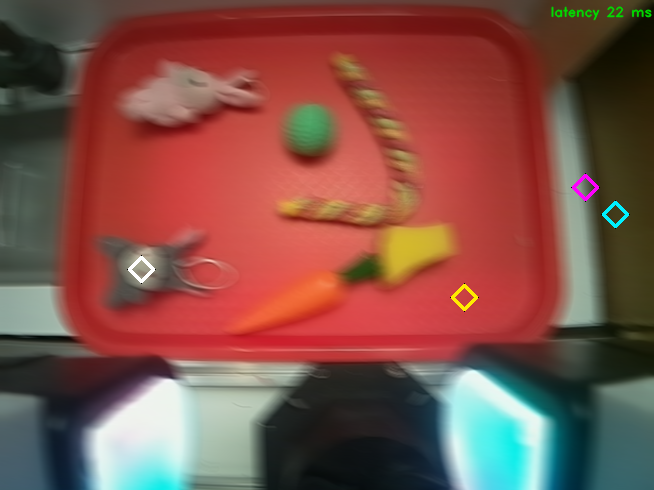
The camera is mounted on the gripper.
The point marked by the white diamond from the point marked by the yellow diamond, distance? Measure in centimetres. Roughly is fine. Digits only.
26
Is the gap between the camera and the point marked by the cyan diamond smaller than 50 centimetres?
Yes
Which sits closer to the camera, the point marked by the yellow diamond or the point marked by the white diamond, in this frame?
point marked by the white diamond
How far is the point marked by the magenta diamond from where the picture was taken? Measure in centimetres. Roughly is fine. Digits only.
32
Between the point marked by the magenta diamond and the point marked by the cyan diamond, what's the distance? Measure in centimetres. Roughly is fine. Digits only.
4
